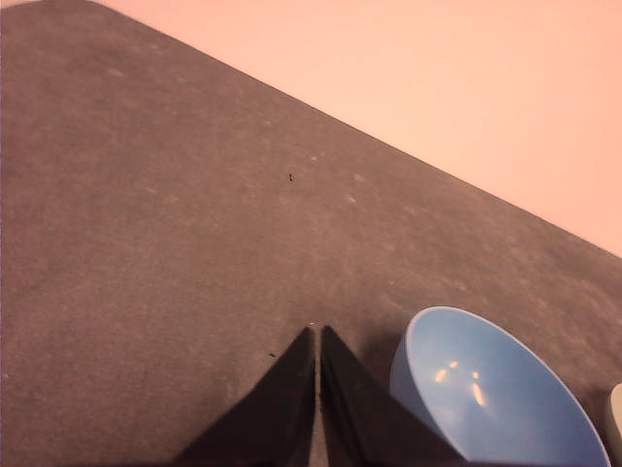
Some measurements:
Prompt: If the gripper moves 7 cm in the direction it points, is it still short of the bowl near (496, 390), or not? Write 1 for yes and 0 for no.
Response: 1

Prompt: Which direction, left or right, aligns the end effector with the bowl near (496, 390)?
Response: right

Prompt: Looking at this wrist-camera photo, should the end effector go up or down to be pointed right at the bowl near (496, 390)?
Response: down

